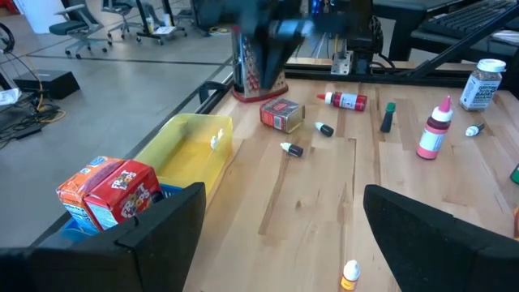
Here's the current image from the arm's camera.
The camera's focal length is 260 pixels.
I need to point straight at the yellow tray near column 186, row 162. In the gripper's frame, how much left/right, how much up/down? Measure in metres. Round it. Left 0.14 meters and down 0.13 meters
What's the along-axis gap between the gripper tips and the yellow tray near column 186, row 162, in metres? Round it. 0.33 meters
